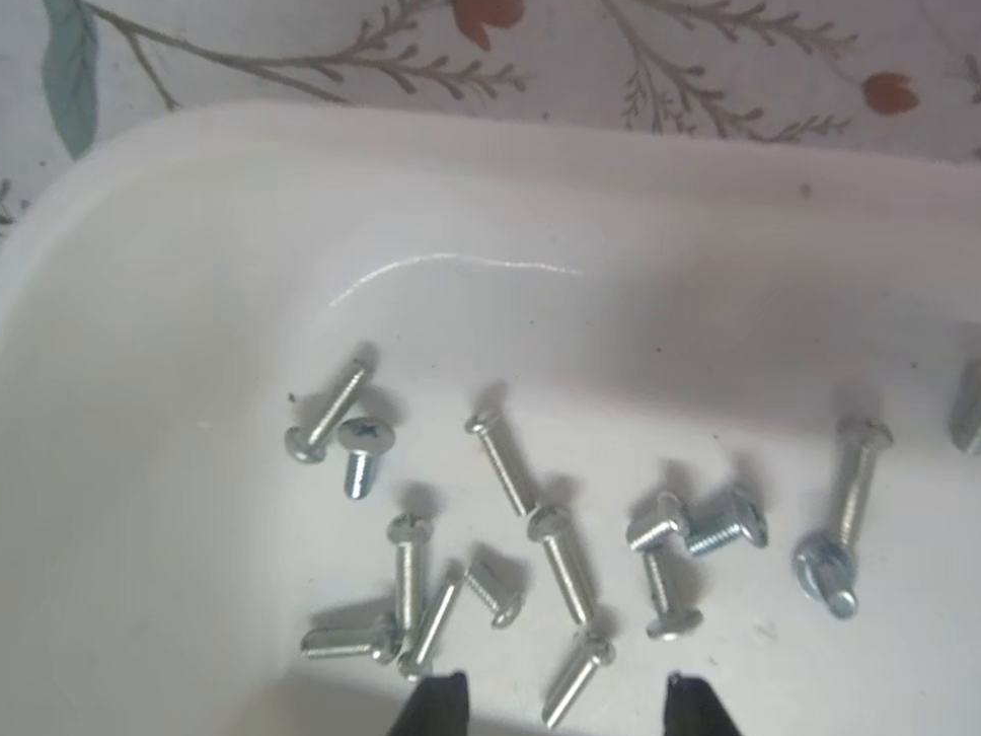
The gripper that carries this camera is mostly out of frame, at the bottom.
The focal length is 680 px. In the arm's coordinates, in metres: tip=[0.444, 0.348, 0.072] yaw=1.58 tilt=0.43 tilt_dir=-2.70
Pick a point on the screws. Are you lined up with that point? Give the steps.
Screws: pixel (559, 558)
Going straight down, the gripper lands at: (611, 564)
Error right in the picture ≈ -0.011 m
Error up in the picture ≈ 0.001 m
Picture right, in the arm's axes = (cos(yaw), sin(yaw)) = (cos(1.58), sin(1.58)) = (-0.009, 1.000)
Picture up, in the arm's axes = (-sin(yaw), cos(yaw)) = (-1.000, -0.009)
Move = error right × picture right + error up × picture up = -0.011 × (-0.009, 1.000) + 0.001 × (-1.000, -0.009) = (-0.001, -0.011) m
New position = tip + move = (0.444, 0.348) + (-0.001, -0.011) = (0.443, 0.337) m
Length of the move = √((-0.001)² + (-0.011)²) = 0.011 m
Lined up (within 0.02 m)? 0.011 < 0.02, so yes
